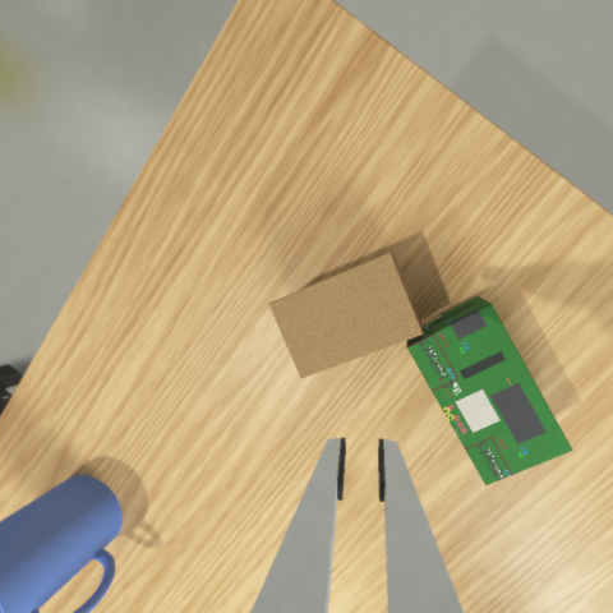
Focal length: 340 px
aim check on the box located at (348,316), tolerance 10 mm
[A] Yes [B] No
B
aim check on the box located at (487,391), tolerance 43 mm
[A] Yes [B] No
B
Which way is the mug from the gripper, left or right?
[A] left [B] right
A
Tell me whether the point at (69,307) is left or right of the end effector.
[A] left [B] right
A
